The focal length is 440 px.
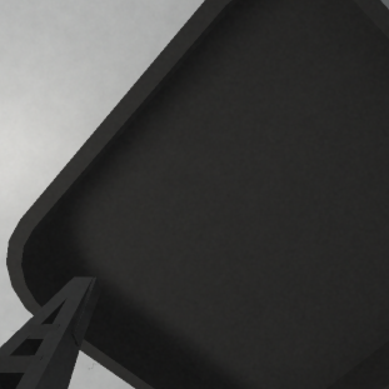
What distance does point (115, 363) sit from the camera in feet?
0.739

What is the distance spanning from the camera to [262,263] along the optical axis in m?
0.220

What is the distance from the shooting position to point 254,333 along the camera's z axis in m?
0.236

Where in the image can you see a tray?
(285, 214)

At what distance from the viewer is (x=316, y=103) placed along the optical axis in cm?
18.5

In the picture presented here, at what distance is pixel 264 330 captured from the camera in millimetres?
235

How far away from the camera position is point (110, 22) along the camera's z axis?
191mm

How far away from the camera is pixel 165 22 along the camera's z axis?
0.187m

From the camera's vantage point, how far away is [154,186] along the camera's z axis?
0.213m
